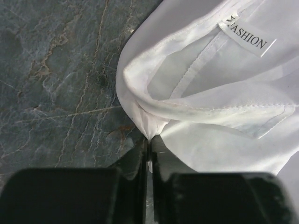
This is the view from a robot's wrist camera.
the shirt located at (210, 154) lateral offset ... 5.5 centimetres right.
